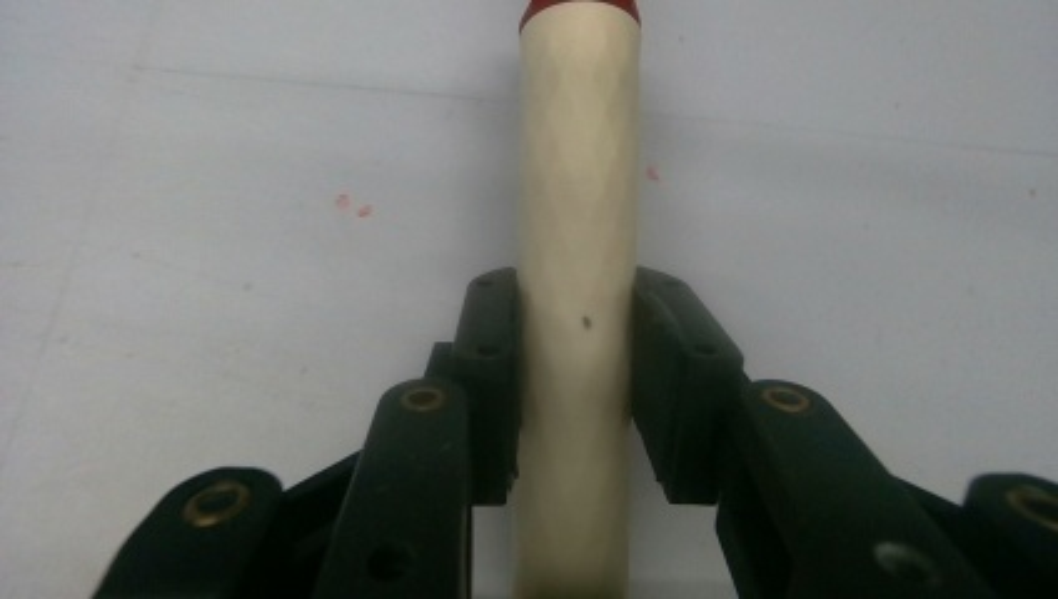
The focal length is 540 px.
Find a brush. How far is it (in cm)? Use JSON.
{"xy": [577, 250], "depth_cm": 9.0}
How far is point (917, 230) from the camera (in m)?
0.134
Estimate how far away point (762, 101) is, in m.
0.143
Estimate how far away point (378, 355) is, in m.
0.124
